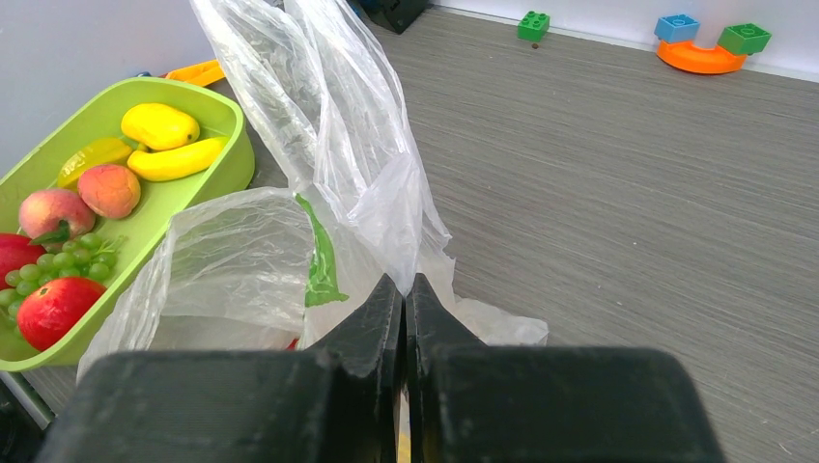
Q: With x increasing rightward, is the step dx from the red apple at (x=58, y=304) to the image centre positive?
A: Yes.
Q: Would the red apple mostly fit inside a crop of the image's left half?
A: Yes.
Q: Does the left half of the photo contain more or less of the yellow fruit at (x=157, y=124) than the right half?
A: More.
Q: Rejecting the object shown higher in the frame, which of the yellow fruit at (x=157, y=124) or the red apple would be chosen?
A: The red apple.
